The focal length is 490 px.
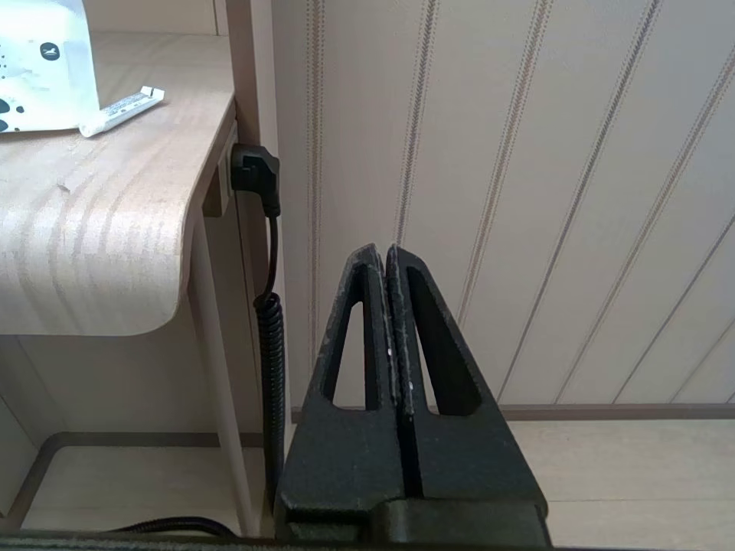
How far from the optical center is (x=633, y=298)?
0.756 m

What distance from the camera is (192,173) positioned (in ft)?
0.908

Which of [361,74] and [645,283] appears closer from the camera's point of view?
[361,74]

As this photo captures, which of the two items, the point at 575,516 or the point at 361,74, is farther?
the point at 575,516

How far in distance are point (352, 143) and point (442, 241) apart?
0.187 metres

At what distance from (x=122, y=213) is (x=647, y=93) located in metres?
0.548

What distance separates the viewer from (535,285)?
2.395ft

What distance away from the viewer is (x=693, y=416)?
970 mm

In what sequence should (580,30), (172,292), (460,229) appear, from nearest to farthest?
1. (172,292)
2. (580,30)
3. (460,229)

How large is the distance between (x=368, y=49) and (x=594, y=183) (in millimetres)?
322

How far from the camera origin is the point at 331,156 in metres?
0.576

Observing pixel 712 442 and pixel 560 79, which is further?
pixel 712 442

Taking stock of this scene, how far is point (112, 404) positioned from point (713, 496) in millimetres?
1050

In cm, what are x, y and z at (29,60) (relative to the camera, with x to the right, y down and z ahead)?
(-20.3, -12.9, 28.3)

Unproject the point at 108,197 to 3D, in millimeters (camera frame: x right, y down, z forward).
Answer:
(-137, -41, 252)

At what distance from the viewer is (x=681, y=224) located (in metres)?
0.668

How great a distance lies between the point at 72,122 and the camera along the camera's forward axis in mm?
312

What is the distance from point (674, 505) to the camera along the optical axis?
2.813ft

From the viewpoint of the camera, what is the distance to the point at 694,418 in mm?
975

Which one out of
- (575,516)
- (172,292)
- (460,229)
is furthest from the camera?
(575,516)

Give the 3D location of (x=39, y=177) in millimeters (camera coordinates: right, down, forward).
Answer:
(-188, -56, 270)

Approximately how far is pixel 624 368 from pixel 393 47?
26.83 inches

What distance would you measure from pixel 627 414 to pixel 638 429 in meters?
0.036
